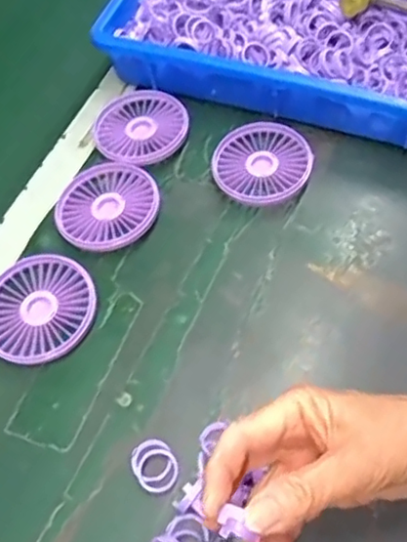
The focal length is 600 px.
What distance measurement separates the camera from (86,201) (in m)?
0.529

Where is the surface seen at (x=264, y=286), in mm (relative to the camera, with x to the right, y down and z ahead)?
(50, 13, 488)

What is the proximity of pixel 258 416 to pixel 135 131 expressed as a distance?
0.324 meters

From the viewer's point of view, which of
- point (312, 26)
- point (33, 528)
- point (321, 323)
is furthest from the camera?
point (312, 26)

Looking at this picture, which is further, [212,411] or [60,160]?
[60,160]

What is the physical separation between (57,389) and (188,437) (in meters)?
0.105

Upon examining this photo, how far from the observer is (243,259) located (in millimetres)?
501

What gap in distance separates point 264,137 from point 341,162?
0.075 metres

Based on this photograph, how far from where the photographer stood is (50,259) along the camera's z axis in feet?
1.639

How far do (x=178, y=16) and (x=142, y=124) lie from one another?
108 mm

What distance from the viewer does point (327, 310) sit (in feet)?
1.555

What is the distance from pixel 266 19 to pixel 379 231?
226 mm

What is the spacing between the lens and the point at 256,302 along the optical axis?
1.581 feet

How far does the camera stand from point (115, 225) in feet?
1.678

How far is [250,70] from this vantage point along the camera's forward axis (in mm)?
519

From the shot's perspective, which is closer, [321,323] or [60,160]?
[321,323]

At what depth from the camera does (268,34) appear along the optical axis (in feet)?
1.770

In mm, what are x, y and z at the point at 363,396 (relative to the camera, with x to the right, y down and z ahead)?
(89, 70, 333)

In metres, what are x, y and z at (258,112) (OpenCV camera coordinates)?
(0.052, -0.151, 0.566)

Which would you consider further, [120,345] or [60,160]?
[60,160]

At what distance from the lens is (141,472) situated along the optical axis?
423 millimetres

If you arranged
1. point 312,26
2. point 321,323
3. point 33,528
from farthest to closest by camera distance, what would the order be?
1. point 312,26
2. point 321,323
3. point 33,528
